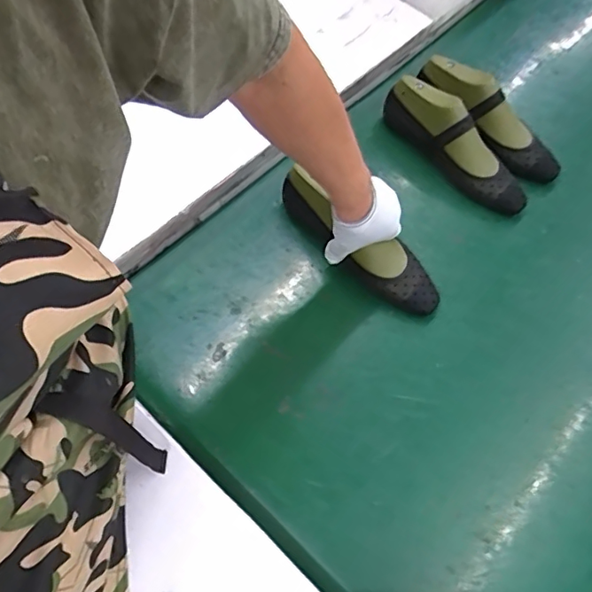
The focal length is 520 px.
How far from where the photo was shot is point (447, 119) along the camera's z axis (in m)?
0.834

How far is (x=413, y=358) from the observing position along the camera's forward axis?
71.4cm

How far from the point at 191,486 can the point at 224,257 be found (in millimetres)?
336

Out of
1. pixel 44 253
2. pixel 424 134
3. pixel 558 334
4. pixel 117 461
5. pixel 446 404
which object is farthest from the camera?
pixel 424 134

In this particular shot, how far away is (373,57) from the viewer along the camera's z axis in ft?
3.291

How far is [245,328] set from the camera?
724mm

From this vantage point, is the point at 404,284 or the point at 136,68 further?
the point at 404,284

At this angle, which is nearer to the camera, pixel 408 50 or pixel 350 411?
pixel 350 411

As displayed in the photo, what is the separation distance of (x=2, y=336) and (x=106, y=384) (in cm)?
24.8

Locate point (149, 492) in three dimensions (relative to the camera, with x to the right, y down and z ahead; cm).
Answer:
(-16.3, 21.8, 57.2)

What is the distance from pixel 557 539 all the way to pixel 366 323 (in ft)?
1.156

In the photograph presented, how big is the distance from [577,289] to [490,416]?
0.275m

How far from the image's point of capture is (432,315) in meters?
0.750

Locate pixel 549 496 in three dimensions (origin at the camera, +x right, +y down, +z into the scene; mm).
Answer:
(314, 249, 640)

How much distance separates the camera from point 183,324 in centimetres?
72.4

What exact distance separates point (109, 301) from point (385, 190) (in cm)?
52.3

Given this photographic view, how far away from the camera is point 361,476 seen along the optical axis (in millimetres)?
628

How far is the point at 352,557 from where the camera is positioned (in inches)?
23.49

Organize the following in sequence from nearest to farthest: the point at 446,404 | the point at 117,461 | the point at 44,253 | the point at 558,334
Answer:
the point at 44,253 → the point at 117,461 → the point at 446,404 → the point at 558,334

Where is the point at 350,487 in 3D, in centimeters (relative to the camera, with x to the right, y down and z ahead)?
(6.5, 23.0, 61.7)

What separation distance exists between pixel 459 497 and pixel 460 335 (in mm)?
225

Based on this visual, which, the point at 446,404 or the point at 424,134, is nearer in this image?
the point at 446,404

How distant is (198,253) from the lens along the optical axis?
781 mm
